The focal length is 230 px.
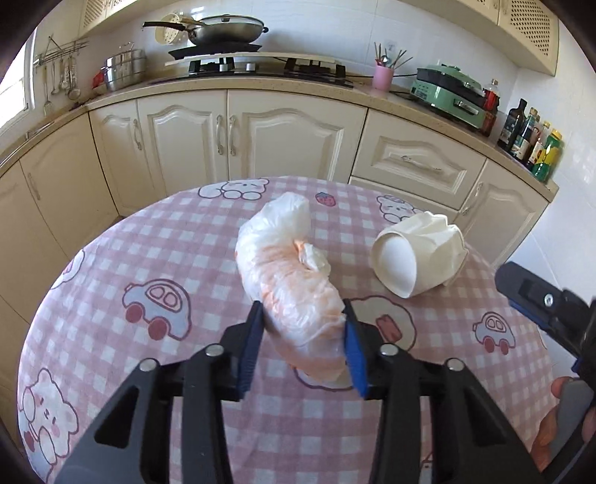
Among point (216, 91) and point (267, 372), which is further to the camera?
point (216, 91)

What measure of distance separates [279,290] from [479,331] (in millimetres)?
188

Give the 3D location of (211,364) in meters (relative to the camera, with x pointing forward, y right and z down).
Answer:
(0.068, -0.031, 0.040)

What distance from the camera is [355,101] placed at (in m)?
0.495

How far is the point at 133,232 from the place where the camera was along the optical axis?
18.3 cm

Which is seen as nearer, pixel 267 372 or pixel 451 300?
pixel 267 372

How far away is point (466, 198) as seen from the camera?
1.982 feet

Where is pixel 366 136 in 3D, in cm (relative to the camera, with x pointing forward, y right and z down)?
(56.5, 18.5, -31.3)

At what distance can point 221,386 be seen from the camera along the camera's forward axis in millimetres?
63

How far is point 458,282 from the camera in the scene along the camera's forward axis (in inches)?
7.51

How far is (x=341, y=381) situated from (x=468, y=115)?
2.733 feet

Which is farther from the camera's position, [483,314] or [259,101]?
[259,101]

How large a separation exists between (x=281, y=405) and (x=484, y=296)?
0.724 ft

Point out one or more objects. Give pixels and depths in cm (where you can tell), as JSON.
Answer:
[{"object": "wok", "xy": [223, 32]}, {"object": "tablecloth", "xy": [155, 257], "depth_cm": 16.9}, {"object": "cabinet doors", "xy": [290, 142], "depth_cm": 62.3}, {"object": "crushed cups", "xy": [421, 253], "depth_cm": 13.9}, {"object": "plastic bag", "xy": [286, 276], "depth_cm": 12.3}]

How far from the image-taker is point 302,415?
0.355 ft

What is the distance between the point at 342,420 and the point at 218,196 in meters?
0.231

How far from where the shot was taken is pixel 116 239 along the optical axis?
17.4cm

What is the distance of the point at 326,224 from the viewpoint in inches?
8.67
